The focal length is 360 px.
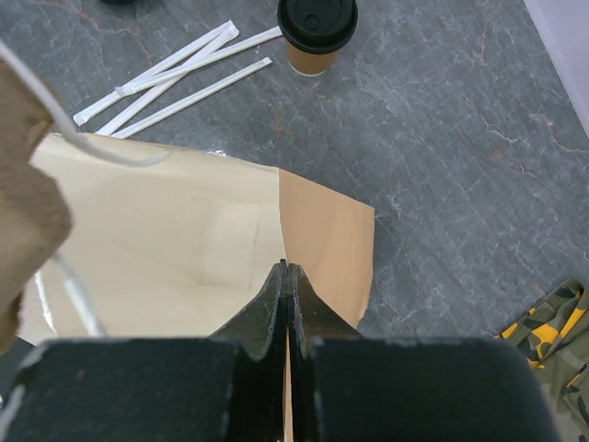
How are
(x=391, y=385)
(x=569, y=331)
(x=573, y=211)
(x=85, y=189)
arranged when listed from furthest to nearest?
(x=573, y=211) > (x=569, y=331) > (x=85, y=189) > (x=391, y=385)

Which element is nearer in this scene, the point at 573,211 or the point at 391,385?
the point at 391,385

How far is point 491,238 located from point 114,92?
0.537 meters

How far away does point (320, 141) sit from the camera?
0.480 meters

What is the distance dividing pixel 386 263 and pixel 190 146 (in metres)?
0.298

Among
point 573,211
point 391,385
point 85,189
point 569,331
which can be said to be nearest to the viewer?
point 391,385

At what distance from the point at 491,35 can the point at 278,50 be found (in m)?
0.306

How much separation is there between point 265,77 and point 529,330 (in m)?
0.488

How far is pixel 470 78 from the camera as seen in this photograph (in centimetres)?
50.0

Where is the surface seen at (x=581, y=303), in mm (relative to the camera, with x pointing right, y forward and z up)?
(375, 463, -106)

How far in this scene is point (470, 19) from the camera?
50.6 cm

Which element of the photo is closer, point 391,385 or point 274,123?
point 391,385

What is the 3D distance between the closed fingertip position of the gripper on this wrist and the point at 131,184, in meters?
0.111

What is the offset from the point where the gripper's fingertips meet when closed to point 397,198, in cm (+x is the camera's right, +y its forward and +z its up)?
(14.1, 33.3, 5.2)

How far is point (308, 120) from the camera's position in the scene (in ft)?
1.576

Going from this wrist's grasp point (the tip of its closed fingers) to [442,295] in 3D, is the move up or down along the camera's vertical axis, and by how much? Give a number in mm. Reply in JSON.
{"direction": "down", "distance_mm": 77}

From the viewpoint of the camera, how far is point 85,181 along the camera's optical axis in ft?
0.643

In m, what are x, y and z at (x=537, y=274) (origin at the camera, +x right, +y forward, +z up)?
(0.335, 0.488, -0.073)

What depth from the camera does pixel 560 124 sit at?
0.505m

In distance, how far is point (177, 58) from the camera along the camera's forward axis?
18.49 inches

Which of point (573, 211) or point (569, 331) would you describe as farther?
point (573, 211)

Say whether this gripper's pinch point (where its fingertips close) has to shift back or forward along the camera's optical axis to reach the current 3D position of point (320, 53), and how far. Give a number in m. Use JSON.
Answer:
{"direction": "forward", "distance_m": 0.251}

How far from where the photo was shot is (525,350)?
46.9cm

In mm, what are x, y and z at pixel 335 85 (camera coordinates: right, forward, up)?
(58, 486, 185)

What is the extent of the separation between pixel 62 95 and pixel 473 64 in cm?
55.7

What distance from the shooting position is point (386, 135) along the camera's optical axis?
1.596ft

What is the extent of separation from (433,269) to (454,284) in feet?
0.112
